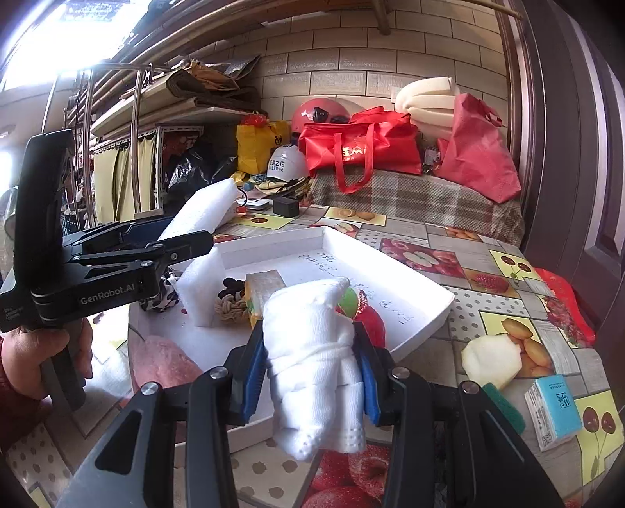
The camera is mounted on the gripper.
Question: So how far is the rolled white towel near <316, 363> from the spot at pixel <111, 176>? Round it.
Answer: approx 66 in

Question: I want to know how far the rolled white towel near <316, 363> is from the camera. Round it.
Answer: Roughly 3 in.

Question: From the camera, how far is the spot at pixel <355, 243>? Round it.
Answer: Somewhere near 14 in.

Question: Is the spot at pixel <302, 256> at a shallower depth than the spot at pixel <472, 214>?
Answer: yes

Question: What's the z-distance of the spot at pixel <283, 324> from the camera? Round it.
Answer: The spot at pixel <283, 324> sits about 4 in away.

